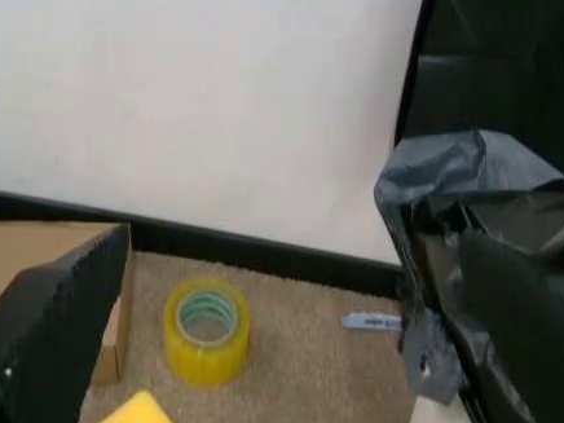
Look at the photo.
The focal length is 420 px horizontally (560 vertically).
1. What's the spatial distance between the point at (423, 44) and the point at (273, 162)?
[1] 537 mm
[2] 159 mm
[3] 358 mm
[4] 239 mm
[4] 239 mm
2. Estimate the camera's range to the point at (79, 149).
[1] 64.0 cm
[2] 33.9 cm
[1] 64.0 cm
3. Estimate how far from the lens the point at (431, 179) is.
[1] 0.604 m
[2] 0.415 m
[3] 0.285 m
[2] 0.415 m
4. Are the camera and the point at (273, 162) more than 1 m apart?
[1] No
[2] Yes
[1] No
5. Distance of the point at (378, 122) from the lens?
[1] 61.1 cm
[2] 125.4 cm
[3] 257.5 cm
[1] 61.1 cm
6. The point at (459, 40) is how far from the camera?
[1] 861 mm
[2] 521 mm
[2] 521 mm
